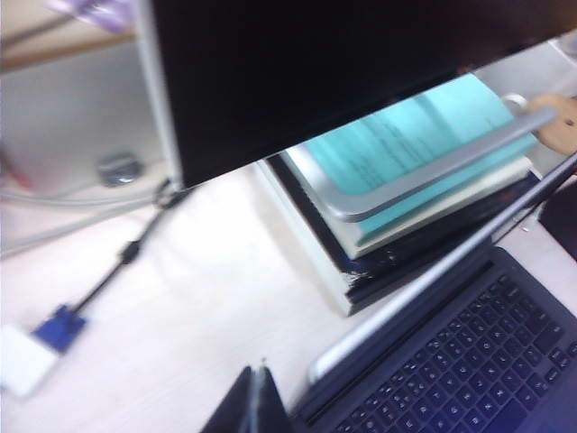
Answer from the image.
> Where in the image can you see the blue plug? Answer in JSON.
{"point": [59, 327]}
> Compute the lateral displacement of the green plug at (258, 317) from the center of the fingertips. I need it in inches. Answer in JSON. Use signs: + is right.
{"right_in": null}
